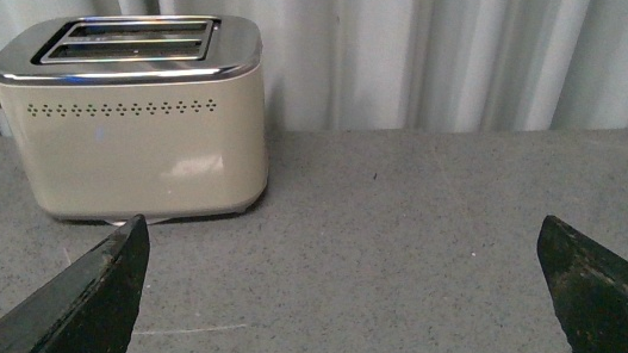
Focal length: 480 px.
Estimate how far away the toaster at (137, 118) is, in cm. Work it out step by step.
Real size ≈ 23.8 cm
Endpoints: (9, 120), (264, 117)
Size in pixels = √((264 - 9)² + (120 - 117)²) = 255 px
Distance from the camera = focal length · real size / size in pixels = 480 · 23.8 / 255 = 44.8 cm
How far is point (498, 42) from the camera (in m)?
0.624
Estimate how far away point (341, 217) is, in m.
0.518
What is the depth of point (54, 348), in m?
0.067
